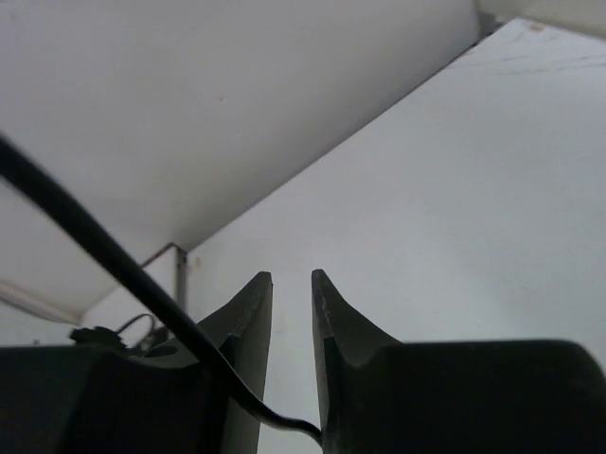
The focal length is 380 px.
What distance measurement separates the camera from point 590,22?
0.47m

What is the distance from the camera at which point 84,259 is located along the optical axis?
760 mm

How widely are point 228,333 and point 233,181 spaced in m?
0.68

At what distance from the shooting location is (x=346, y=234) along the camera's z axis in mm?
516

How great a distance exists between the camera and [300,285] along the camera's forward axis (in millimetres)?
506

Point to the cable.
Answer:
(103, 250)

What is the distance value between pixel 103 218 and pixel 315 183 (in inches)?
16.67

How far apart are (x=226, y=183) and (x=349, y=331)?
27.23 inches

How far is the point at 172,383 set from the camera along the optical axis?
0.05 m

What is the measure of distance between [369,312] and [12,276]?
732 millimetres

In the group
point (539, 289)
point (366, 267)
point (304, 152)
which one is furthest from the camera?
point (304, 152)

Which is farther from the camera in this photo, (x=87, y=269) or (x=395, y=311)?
(x=87, y=269)

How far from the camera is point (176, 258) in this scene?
29.15 inches

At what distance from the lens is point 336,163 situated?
0.63m

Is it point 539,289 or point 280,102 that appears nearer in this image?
point 539,289

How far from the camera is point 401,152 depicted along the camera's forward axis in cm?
55.1

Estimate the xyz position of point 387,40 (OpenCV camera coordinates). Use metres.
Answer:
(0.148, -0.338, 0.662)

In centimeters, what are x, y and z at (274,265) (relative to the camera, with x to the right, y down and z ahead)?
(-4.6, 5.3, 56.1)
